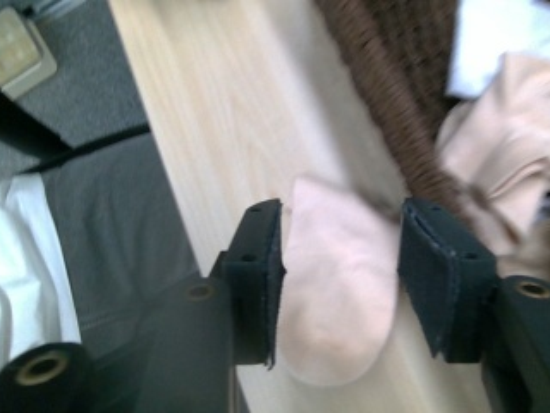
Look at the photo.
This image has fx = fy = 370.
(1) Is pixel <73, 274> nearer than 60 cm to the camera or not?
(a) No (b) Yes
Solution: (b)
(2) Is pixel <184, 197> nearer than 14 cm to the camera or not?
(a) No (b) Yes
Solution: (a)
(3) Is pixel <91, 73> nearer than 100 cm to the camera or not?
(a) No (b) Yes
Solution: (a)
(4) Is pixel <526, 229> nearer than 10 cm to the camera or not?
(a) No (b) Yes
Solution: (a)
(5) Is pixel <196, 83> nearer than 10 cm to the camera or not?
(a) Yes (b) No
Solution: (b)
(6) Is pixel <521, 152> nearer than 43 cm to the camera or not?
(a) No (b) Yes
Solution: (b)
